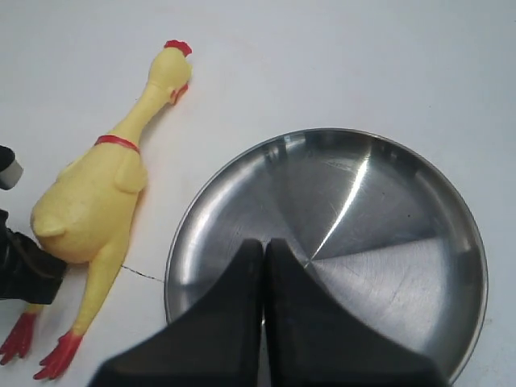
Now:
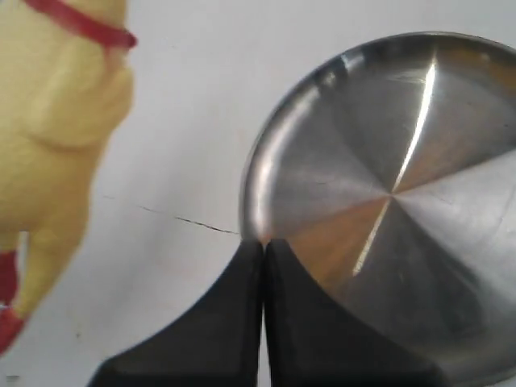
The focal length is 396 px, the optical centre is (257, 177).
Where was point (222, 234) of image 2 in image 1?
[144, 279]
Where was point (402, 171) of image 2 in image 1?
[323, 242]
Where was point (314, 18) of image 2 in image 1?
[269, 100]
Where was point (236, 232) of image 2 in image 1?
[159, 279]
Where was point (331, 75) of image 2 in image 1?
[275, 149]
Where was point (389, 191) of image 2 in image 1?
[309, 257]
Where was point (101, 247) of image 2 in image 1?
hidden
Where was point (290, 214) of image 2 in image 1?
[218, 266]
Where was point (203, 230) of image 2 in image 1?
[129, 270]
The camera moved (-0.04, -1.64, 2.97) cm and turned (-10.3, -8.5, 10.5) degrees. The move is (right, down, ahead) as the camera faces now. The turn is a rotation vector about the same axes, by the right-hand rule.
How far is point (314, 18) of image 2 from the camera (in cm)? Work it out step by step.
Same point in image 1: (269, 100)
Lens distortion: small
With the camera's turn undone = (269, 100) rotated by (10.3, 8.5, -10.5) degrees = (308, 15)
Disparity in x = 308 - 314 = -6 px, too small to triangulate
Depth ≈ 40.0 cm
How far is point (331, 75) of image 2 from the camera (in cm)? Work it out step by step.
Same point in image 1: (275, 149)
Lens distortion: small
With the camera's turn undone = (275, 149) rotated by (10.3, 8.5, -10.5) degrees = (324, 66)
Disparity in y = 66 - 75 = -9 px, too small to triangulate
Depth ≈ 35.7 cm
